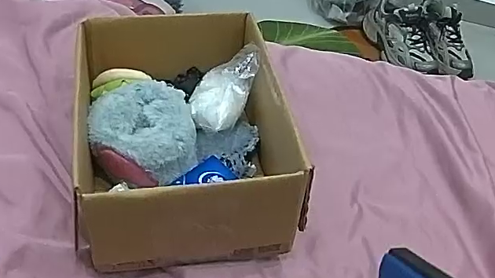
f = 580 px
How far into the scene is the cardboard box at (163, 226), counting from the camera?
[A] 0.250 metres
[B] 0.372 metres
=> B
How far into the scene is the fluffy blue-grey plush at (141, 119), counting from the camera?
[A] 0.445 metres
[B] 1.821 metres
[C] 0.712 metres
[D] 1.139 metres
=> A
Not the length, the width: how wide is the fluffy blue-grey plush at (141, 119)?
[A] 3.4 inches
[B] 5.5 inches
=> A
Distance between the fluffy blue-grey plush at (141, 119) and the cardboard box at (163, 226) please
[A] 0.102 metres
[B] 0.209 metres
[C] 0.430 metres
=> A
